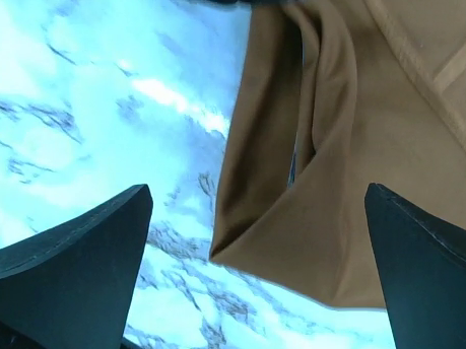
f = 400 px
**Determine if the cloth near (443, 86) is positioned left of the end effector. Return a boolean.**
False

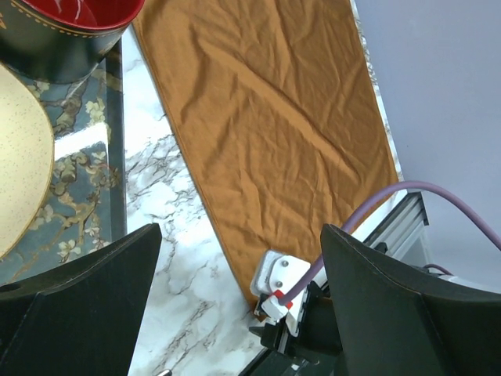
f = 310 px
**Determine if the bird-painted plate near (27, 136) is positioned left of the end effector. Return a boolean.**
True

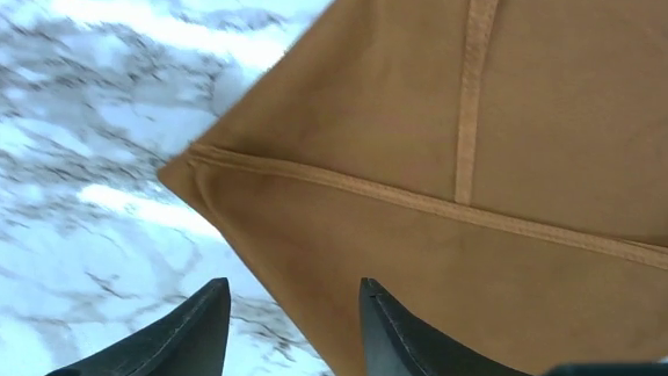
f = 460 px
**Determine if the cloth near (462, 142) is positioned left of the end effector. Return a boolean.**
False

